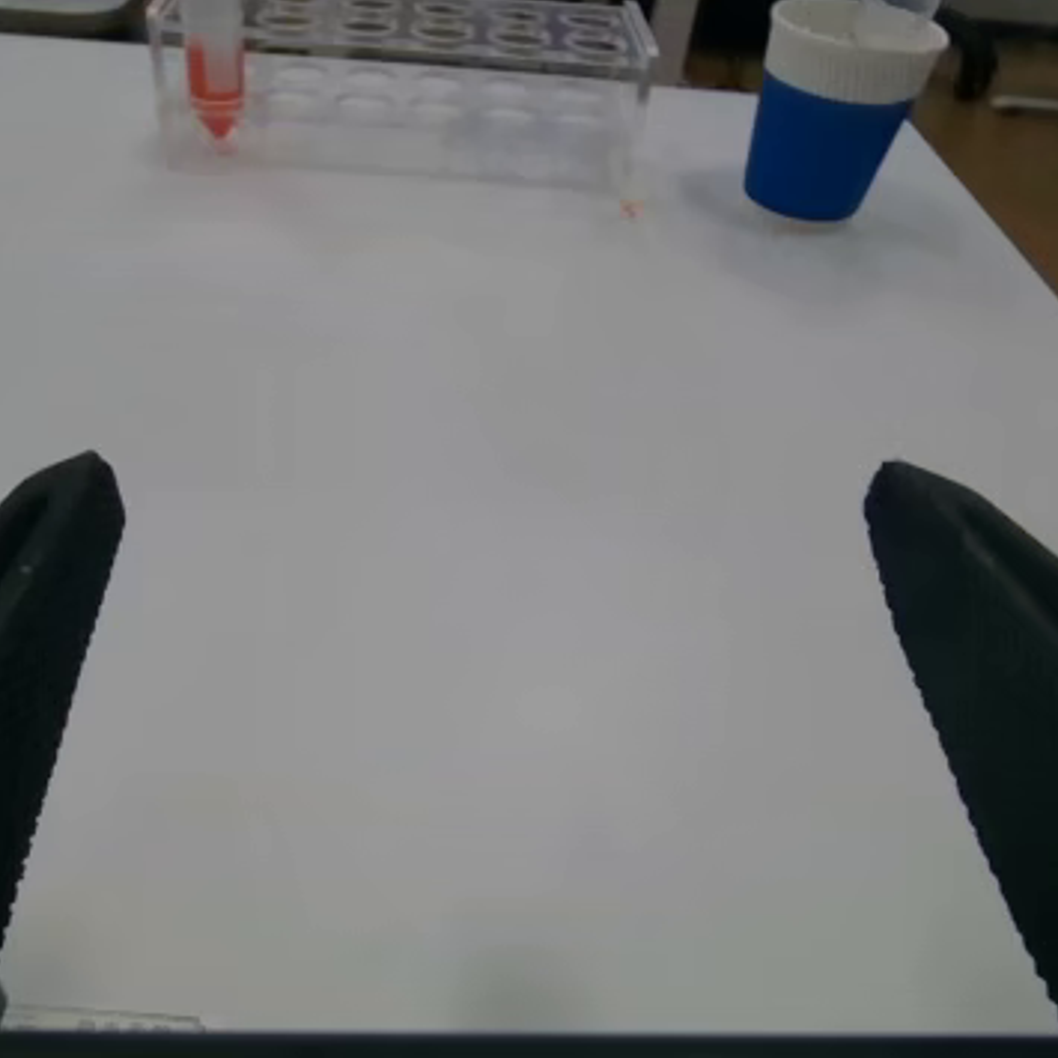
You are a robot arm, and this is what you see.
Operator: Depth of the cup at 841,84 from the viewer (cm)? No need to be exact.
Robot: roughly 43 centimetres
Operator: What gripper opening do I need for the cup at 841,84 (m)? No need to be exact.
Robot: roughly 0.06 metres
